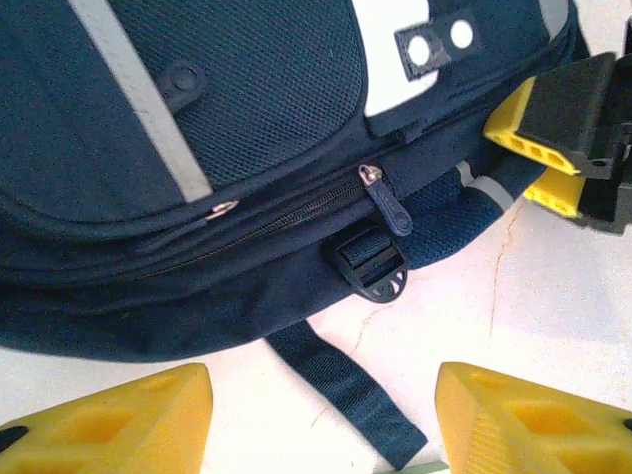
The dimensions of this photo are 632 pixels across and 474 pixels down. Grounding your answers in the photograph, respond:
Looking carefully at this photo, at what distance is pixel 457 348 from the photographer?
251 mm

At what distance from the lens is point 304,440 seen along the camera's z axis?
200 mm

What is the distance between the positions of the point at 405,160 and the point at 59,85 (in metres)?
0.15

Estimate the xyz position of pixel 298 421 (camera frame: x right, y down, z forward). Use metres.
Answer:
(-0.009, 0.094, 0.199)

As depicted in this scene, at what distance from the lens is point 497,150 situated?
246 millimetres

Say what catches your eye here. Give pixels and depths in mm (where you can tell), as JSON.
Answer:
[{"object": "white table", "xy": [557, 317], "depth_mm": 300}, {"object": "dark strap", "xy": [347, 387], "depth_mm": 210}, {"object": "open-textured mesh panel", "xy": [257, 67]}, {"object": "black buckle", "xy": [372, 269], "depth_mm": 185}, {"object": "navy blue cloth backpack", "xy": [247, 127]}]

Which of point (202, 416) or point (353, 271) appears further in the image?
point (353, 271)

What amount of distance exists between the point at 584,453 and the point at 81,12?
0.16 m

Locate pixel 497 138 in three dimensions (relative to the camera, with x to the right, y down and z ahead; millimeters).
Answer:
(107, -58, 230)

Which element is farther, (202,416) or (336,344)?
(336,344)

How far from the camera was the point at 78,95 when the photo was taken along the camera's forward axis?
112 mm

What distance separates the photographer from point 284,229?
175mm

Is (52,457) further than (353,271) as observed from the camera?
No

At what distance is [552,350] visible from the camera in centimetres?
29.4

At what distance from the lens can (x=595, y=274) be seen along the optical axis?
1.080 feet

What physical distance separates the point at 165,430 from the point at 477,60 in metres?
0.24

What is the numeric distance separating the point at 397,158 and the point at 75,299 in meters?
0.16

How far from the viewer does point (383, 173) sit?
0.20 m
